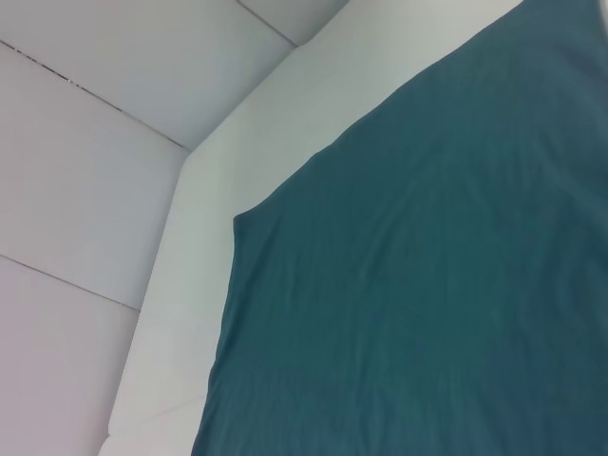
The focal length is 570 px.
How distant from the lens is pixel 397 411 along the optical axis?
1.436 ft

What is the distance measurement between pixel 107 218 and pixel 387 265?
737mm

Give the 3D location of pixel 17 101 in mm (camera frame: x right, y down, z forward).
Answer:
(-534, -237, 1062)

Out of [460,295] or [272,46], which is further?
[272,46]

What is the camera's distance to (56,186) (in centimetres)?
106.0

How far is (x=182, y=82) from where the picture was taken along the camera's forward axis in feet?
3.667

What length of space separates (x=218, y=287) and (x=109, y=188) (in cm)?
43.4

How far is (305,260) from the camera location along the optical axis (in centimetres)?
65.4

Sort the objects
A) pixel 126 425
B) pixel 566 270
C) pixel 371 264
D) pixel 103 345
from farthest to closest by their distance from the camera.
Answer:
1. pixel 103 345
2. pixel 126 425
3. pixel 371 264
4. pixel 566 270

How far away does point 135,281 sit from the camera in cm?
109.5

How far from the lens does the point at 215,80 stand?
3.633ft

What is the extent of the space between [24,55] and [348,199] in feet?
2.587

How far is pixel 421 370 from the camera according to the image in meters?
0.437

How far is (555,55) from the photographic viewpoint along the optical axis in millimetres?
479

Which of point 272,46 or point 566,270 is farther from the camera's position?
point 272,46

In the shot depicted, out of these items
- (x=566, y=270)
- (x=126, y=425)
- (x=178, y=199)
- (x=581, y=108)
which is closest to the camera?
(x=566, y=270)

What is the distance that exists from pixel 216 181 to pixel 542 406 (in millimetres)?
790

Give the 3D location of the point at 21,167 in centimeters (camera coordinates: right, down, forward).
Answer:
(-51.0, -11.1, 102.8)

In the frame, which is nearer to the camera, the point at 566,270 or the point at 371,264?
the point at 566,270

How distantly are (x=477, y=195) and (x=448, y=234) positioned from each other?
0.039 meters

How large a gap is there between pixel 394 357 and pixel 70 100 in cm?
92.5

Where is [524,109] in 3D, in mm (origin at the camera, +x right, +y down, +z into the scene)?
(177, -100, 478)

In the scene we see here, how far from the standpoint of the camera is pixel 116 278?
1.073m
